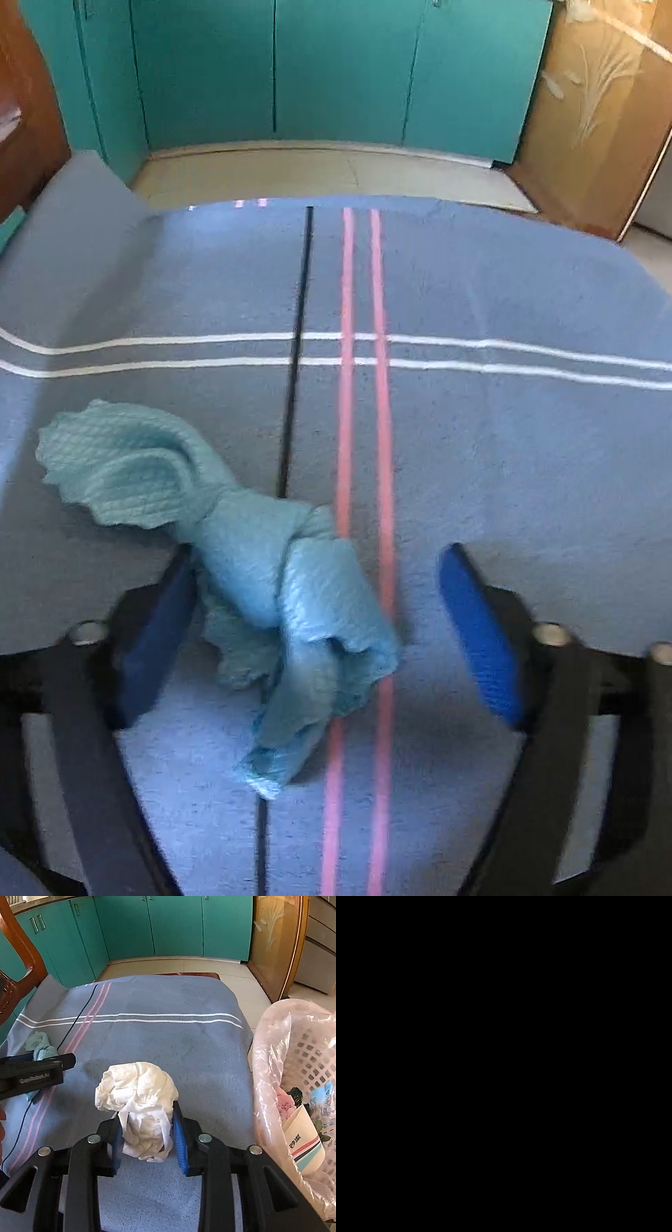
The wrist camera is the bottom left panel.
Estimate how far from the lens the crumpled tissue wad near (137, 1089) is. Tell me briefly.
Around 111 mm.

Estimate how far from the lens the cloth near (152, 1039) is. Tell me briefly.
Around 210 mm.

Estimate how far from the lens the point at (152, 1043) is. Tell me briefly.
Around 206 mm.

Estimate how far from the lens the point at (93, 1159) is. Tell me briefly.
Around 62 mm.

